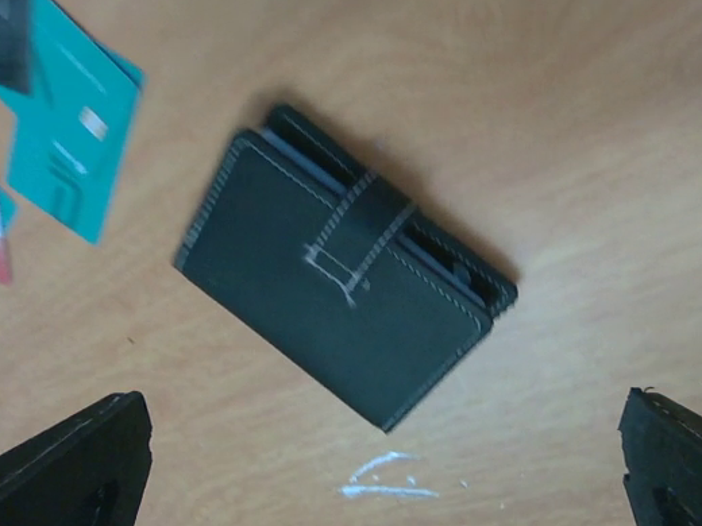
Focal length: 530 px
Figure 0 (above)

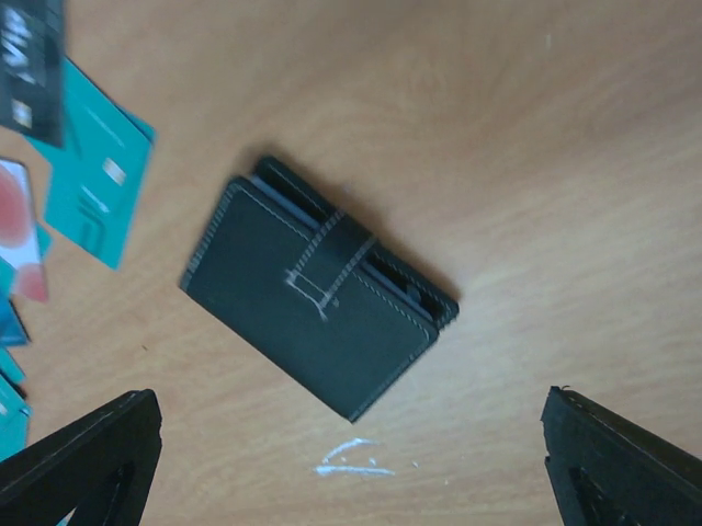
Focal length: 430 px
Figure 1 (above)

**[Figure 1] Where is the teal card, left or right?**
left

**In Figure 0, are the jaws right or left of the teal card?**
right

